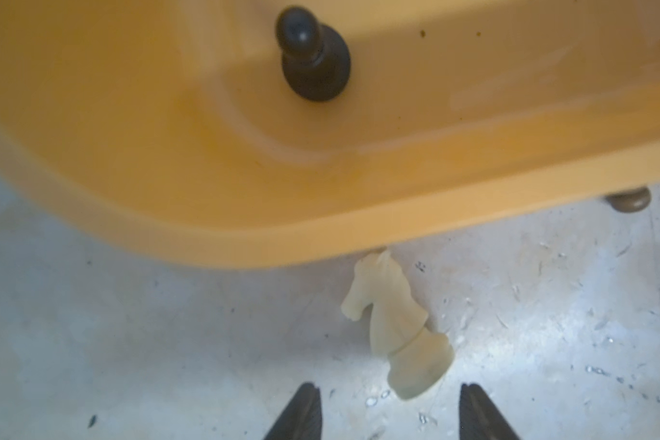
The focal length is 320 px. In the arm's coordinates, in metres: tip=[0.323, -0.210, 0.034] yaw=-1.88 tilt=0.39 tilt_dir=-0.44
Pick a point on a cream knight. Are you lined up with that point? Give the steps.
Cream knight: at (389, 306)
Spot straight below the gripper: (377, 362)
Offset right in the picture ≈ 0.005 m
Offset up in the picture ≈ 0.018 m
Picture right, in the arm's axes = (cos(yaw), sin(yaw)) = (cos(-1.88), sin(-1.88)) = (-0.304, -0.953)
Picture up, in the arm's axes = (-sin(yaw), cos(yaw)) = (0.953, -0.304)
Move = offset right × picture right + offset up × picture up = 0.005 × (-0.304, -0.953) + 0.018 × (0.953, -0.304) = (0.016, -0.010) m
Goal = tip + move = (0.323, -0.210) + (0.016, -0.010) = (0.339, -0.220) m
Length of the move = √(0.016² + (-0.010)²) = 0.019 m
Lined up (within 0.02 m)? 0.019 < 0.02, so yes
